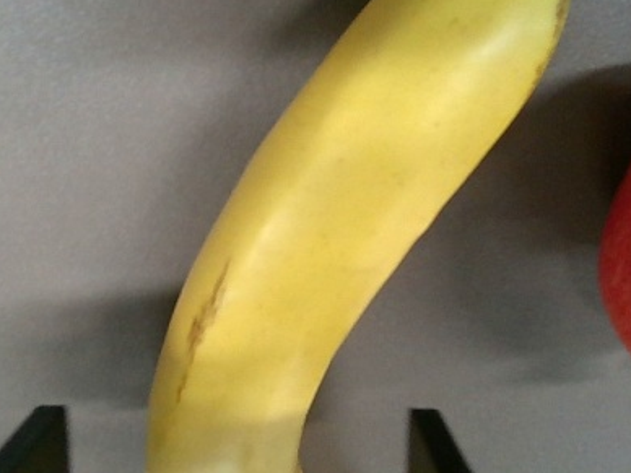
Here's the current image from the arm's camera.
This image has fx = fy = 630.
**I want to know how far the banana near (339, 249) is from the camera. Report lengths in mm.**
It's 123 millimeters away.

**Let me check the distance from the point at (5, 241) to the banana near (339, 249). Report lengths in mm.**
roughly 89 millimeters

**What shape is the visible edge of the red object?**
Rounded

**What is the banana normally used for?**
Eating

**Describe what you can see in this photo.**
A yellow fruit with a few brown marks lies on a plain grey surface, running from the top right down to the bottom left. Part of a red, rounded object shows at the right edge. Two dark gripper tips poke in at the bottom, and soft shadows fall across the surface.

